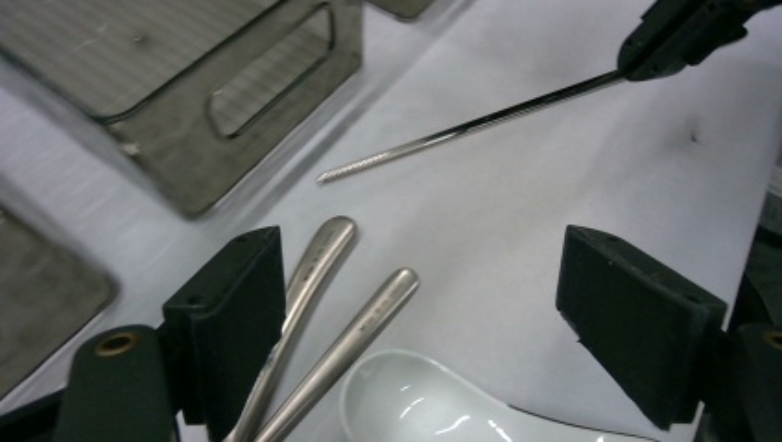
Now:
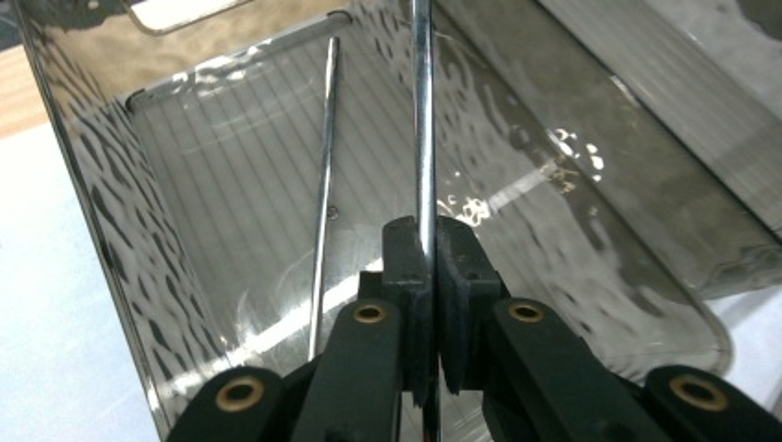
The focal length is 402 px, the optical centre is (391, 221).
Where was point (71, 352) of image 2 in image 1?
out of view
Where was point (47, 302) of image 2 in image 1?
out of view
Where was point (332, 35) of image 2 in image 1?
out of view
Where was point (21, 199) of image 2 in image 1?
out of view
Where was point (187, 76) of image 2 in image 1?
out of view
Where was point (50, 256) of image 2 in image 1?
out of view
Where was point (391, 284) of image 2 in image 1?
on the gripper
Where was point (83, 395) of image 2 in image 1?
out of view
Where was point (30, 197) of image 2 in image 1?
out of view
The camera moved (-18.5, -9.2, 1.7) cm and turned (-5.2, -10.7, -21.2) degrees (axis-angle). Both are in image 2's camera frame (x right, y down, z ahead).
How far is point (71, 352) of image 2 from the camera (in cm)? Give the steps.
Same point in image 1: out of view, so can't triangulate
Depth ≈ 18.2 cm
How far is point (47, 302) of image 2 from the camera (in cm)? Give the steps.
Same point in image 1: out of view, so can't triangulate
Depth ≈ 19.0 cm
